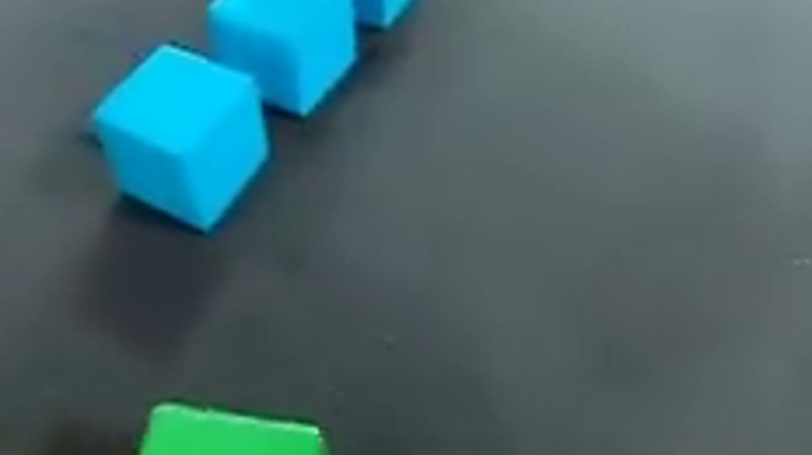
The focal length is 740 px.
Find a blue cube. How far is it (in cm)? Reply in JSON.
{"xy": [176, 124], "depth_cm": 16.7}
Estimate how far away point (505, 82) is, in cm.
21.9
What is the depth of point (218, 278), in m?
0.178
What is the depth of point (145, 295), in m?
0.174
